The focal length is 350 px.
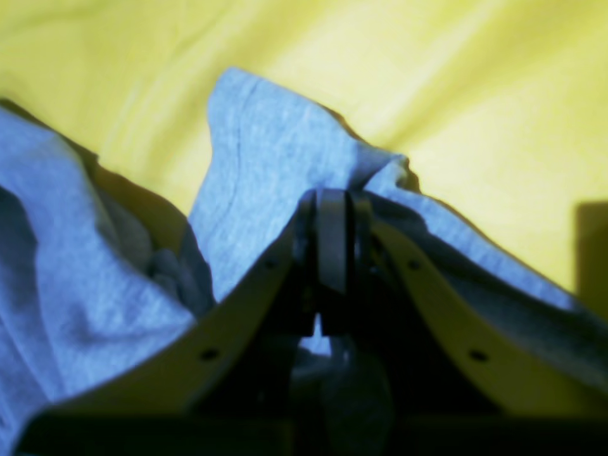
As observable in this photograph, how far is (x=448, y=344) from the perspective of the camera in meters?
0.058

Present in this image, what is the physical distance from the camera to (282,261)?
0.289ft

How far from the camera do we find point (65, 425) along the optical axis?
0.040m

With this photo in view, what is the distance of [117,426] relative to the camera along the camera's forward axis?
39mm

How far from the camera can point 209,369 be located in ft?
0.184

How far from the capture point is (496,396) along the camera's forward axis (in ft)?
0.154

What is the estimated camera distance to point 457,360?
0.055 m
